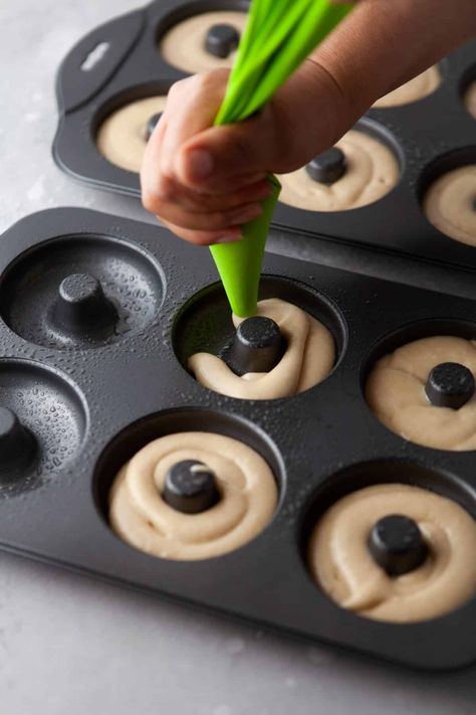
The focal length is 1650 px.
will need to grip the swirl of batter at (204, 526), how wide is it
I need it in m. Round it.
Just about 0.07 m.

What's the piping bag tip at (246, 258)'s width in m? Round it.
The piping bag tip at (246, 258): about 0.02 m.

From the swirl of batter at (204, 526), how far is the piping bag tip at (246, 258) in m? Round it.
Around 0.12 m.

